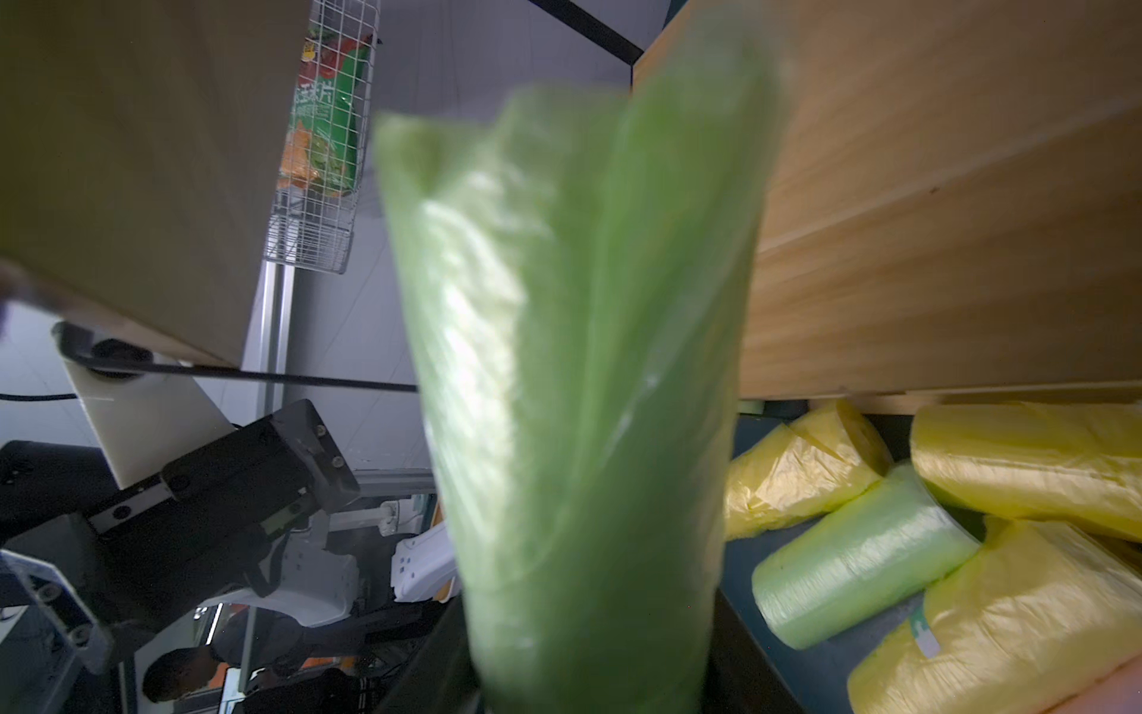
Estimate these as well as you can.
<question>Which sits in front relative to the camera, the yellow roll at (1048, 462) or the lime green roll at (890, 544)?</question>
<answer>The yellow roll.</answer>
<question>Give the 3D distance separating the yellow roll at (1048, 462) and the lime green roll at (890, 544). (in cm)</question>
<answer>Roughly 7.7 cm.</answer>
